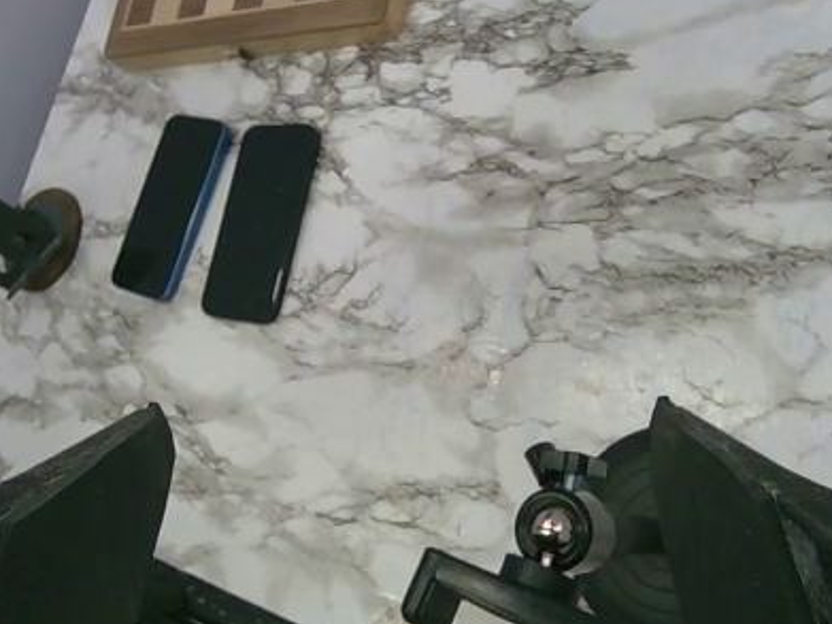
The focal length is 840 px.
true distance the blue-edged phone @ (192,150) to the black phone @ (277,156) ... 8.6 cm
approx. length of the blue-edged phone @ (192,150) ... 14.2 cm
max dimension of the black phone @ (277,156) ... 14.5 cm
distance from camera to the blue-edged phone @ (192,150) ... 64.9 cm
